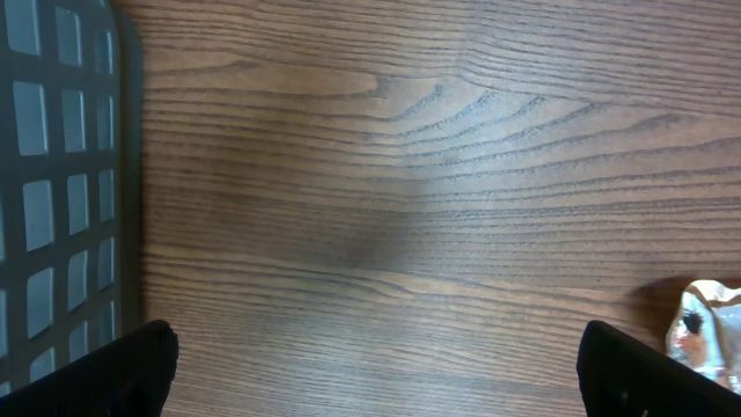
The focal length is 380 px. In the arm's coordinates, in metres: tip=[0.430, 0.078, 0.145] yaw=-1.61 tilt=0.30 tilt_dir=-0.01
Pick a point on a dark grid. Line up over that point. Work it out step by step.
Dark grid: pixel (39, 70)
Where the gripper would land: (373, 224)
Error right in the picture ≈ -0.124 m
Error up in the picture ≈ 0.077 m
Picture right, in the arm's axes = (cos(yaw), sin(yaw)) = (cos(-1.61), sin(-1.61)) = (-0.039, -0.999)
Picture up, in the arm's axes = (-sin(yaw), cos(yaw)) = (0.999, -0.039)
Move = error right × picture right + error up × picture up = -0.124 × (-0.039, -0.999) + 0.077 × (0.999, -0.039) = (0.082, 0.121) m
Target = tip + move = (0.430, 0.078) + (0.082, 0.121) = (0.512, 0.199) m
Distance to move = √(0.082² + 0.121²) = 0.146 m
Lined up to begin with (within 0.02 m)? 0.146 ≥ 0.02, so no
